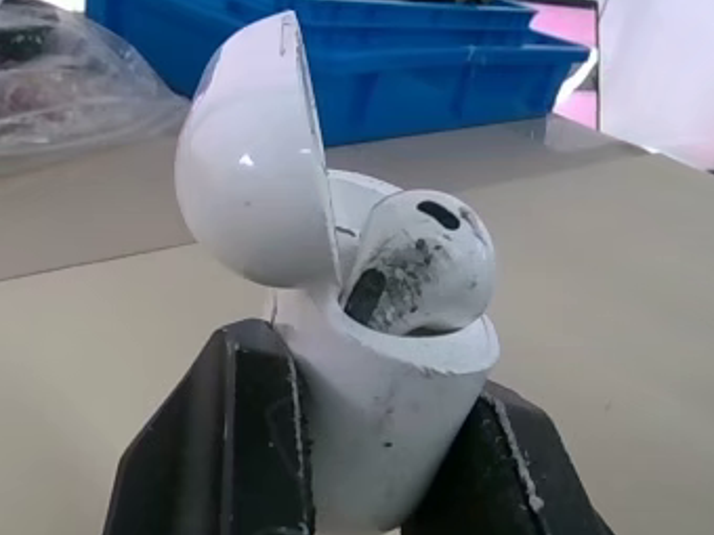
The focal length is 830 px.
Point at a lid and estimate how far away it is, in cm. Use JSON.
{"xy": [250, 173], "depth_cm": 6.4}
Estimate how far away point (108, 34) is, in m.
0.431
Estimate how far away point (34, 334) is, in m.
0.270
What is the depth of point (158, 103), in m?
0.442
